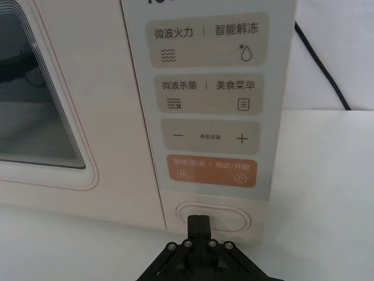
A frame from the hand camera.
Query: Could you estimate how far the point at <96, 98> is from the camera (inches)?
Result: 5.7 in
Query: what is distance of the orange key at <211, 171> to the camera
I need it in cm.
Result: 15.3 cm
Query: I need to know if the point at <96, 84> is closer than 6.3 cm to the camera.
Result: No
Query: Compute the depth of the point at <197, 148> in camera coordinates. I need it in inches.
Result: 5.7 in
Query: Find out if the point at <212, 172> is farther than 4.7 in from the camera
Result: Yes
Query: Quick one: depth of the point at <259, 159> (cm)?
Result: 14.0 cm
